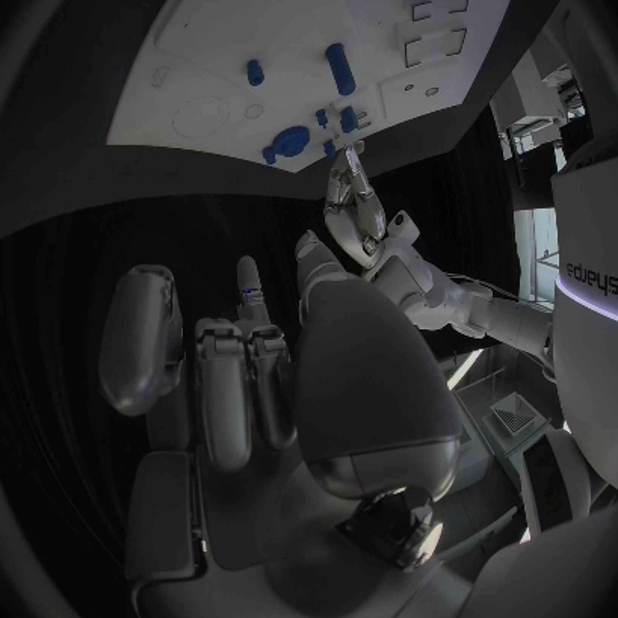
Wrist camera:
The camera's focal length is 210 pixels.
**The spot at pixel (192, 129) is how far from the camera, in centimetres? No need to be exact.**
~17 centimetres.

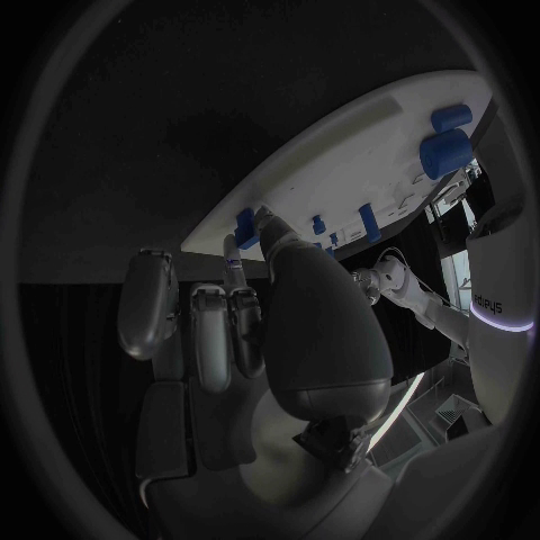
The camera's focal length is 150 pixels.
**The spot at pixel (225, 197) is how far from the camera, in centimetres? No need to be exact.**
~12 centimetres.

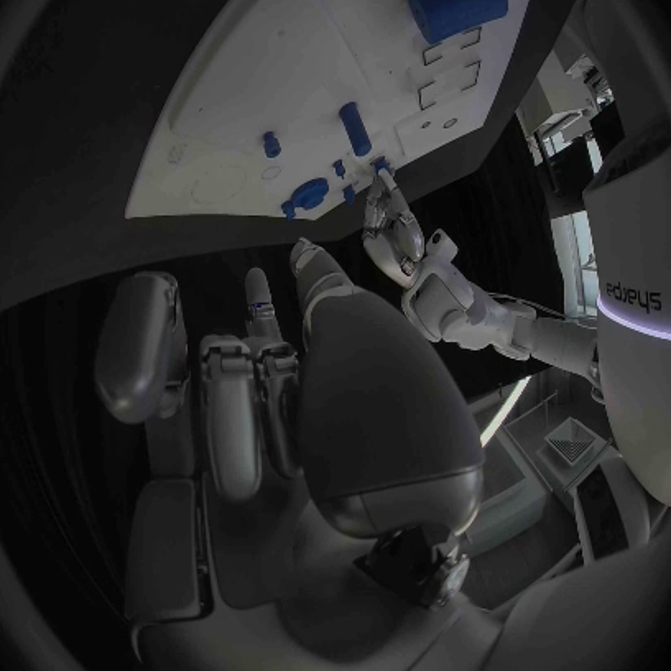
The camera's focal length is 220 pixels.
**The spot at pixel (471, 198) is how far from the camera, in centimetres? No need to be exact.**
~124 centimetres.

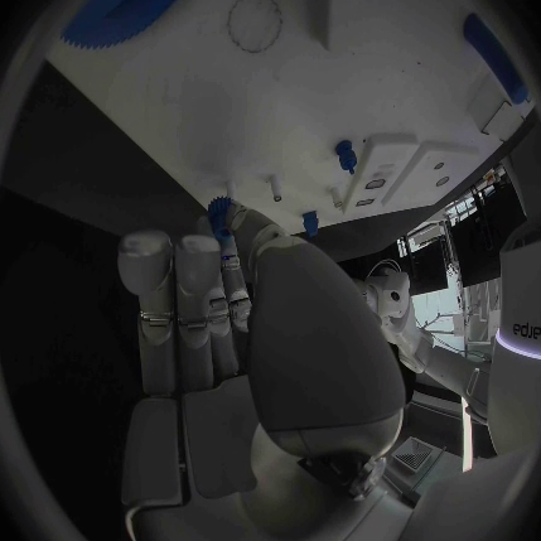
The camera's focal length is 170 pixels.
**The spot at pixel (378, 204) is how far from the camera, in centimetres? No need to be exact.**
~21 centimetres.

